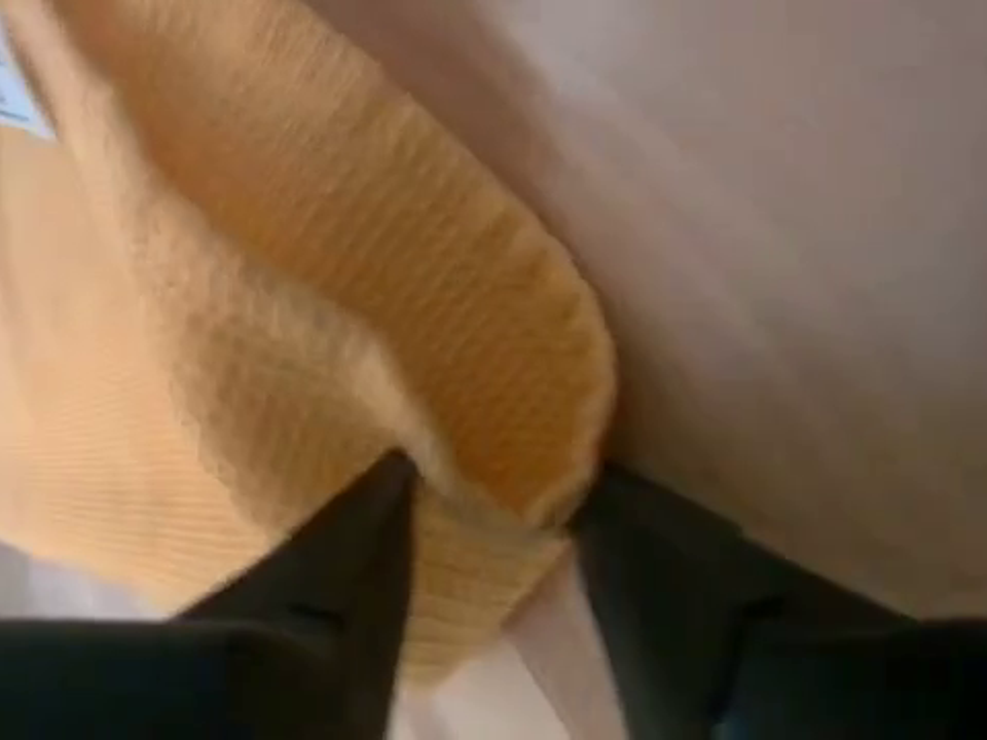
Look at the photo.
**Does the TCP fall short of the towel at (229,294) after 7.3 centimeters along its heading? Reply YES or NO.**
NO.

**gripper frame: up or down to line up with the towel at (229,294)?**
Up.

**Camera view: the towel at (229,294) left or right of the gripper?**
Left.

